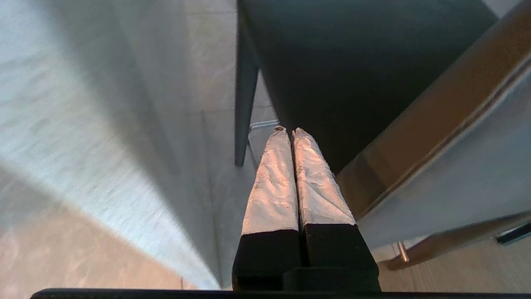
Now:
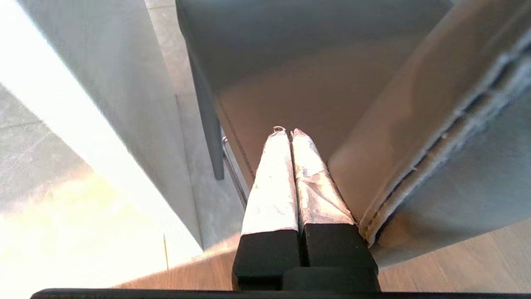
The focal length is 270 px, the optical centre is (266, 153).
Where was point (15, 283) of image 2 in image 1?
[88, 250]
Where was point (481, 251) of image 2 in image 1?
out of view
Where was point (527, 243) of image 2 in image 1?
out of view
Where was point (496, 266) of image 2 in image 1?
out of view
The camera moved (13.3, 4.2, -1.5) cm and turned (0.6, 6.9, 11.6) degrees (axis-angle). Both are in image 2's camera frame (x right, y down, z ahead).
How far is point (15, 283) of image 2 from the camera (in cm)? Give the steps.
In image 1: (88, 250)
Lens distortion: small
Without the rotation = (88, 250) rotated by (-0.6, -6.9, -11.6) degrees = (63, 303)
Disparity in x = 63 - 15 = 48 px
Pixels from centre = 63 - 266 = -203 px
Depth = (focal length * move right - pixels from centre * move ahead) / disparity = (270 * 13.3 - (-203) * (-1.5)) / 48 = (3591 - 304.5) / 48 = 3286.5 / 48 = 68.5 cm
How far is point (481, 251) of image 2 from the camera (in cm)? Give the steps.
In image 1: out of view, so can't triangulate
Estimated depth ≈ 85.8 cm
